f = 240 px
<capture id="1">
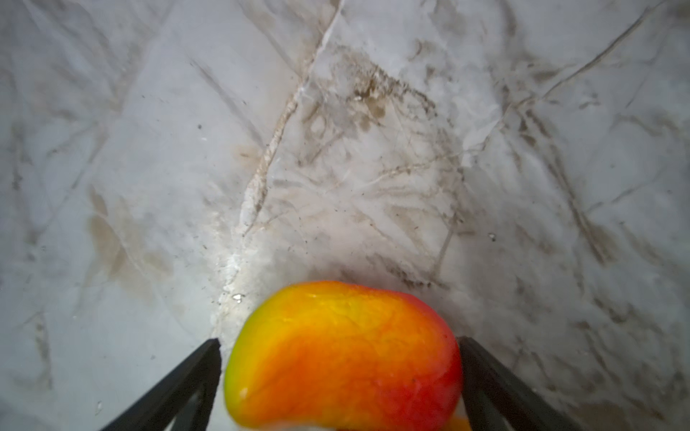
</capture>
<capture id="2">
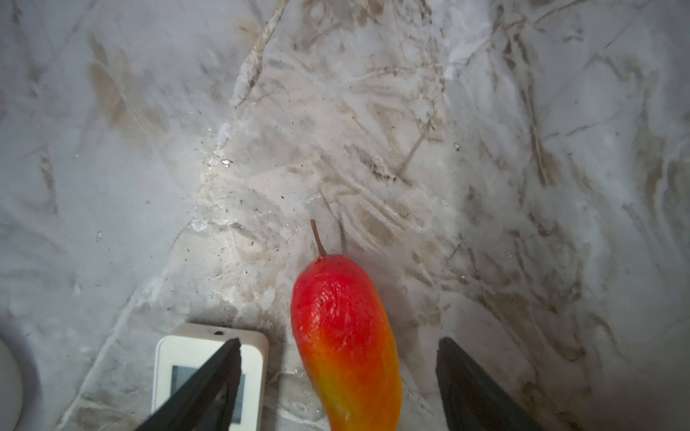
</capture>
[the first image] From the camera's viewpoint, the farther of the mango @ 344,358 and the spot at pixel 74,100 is the spot at pixel 74,100.
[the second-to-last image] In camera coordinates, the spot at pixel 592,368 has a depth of 11.1 cm.
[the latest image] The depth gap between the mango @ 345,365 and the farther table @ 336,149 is 3.6 cm.
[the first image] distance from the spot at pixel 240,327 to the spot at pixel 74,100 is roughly 14.0 cm
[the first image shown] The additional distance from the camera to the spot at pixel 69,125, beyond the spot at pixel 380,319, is 4.4 cm.
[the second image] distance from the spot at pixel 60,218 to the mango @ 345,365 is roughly 16.9 cm
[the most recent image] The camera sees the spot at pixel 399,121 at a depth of 13.1 cm.
